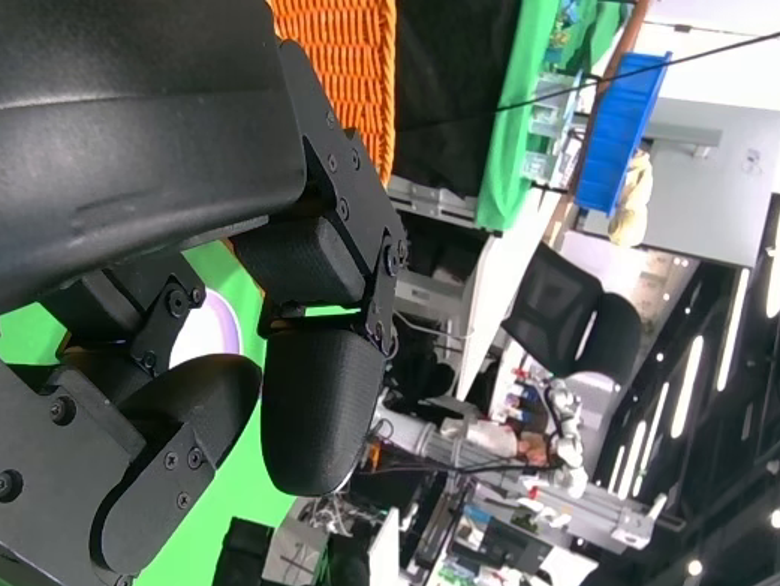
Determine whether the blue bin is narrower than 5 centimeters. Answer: no
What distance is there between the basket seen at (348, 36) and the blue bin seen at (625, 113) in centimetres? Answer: 74.8
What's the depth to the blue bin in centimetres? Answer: 97.2
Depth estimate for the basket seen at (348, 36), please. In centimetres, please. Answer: 43.4
